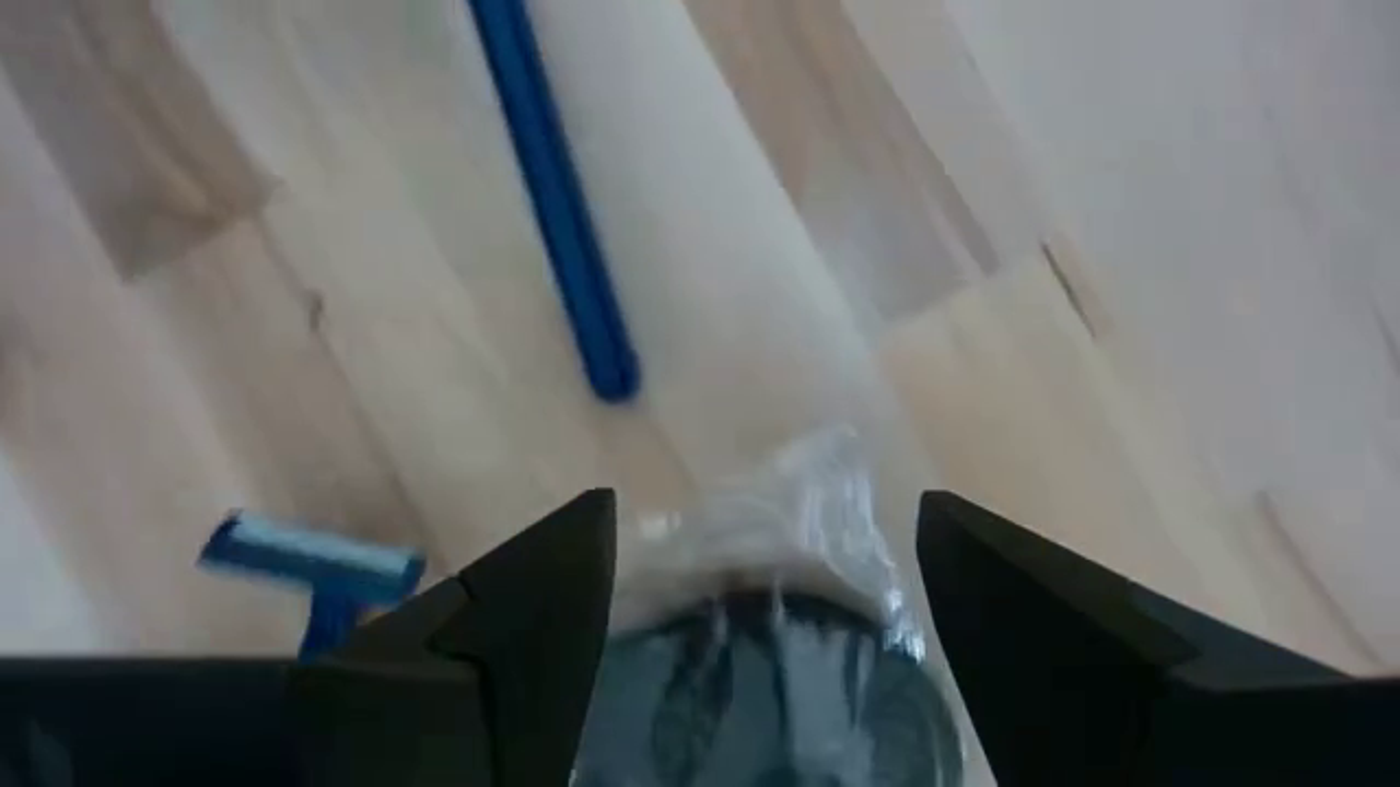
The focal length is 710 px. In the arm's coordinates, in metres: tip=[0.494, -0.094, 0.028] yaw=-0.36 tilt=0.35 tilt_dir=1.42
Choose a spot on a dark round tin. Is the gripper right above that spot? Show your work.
Dark round tin: pixel (762, 683)
Where the gripper would land: (766, 486)
Error right in the picture ≈ -0.001 m
Error up in the picture ≈ -0.037 m
Picture right, in the arm's axes = (cos(yaw), sin(yaw)) = (cos(-0.36), sin(-0.36)) = (0.936, -0.352)
Picture up, in the arm's axes = (-sin(yaw), cos(yaw)) = (0.352, 0.936)
Move = error right × picture right + error up × picture up = -0.001 × (0.936, -0.352) + (-0.037) × (0.352, 0.936) = (-0.014, -0.034) m
Target = tip + move = (0.494, -0.094) + (-0.014, -0.034) = (0.480, -0.128) m
Length of the move = √((-0.014)² + (-0.034)²) = 0.037 m
Lined up (within 0.02 m)? 0.037 ≥ 0.02, so no
